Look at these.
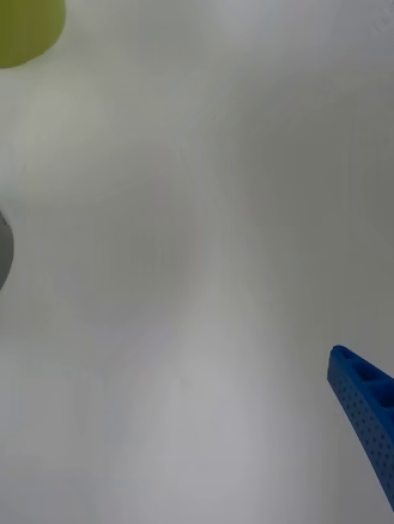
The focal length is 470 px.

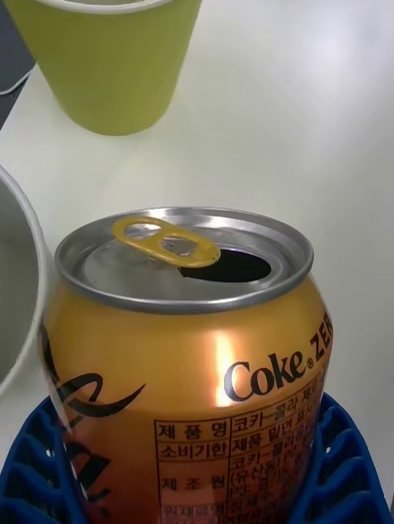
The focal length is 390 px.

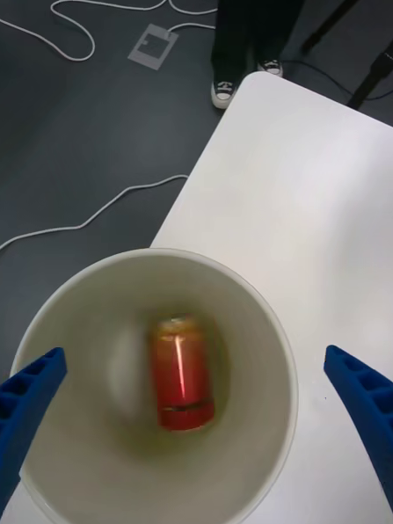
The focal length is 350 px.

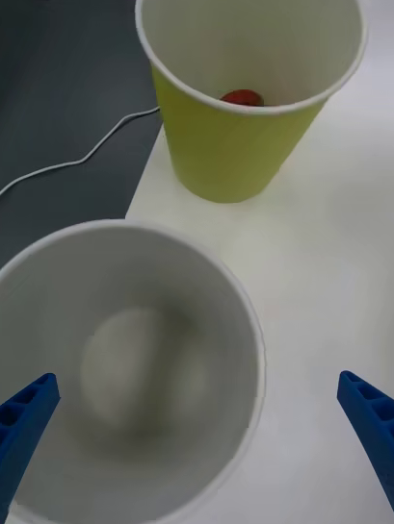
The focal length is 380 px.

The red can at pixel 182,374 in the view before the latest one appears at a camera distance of 34.9 centimetres.
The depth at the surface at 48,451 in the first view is 44.3 centimetres.
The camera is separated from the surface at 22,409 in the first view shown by 45.2 centimetres.
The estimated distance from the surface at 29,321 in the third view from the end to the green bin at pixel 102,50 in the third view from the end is 28.8 centimetres.
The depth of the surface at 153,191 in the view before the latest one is 134.8 centimetres.
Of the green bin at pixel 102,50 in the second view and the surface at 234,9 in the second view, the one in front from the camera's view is the green bin at pixel 102,50 in the second view.
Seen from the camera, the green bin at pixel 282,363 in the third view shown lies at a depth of 26.5 centimetres.
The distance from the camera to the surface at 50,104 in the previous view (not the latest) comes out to 143.5 centimetres.
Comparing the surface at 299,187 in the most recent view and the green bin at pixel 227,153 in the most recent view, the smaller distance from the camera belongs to the green bin at pixel 227,153 in the most recent view.
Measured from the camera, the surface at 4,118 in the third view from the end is 123.8 centimetres away.
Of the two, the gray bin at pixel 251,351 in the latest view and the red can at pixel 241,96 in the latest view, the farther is the red can.
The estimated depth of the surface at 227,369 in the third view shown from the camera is 39.0 centimetres.
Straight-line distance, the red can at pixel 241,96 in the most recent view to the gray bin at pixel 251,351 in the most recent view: 37.6 centimetres.
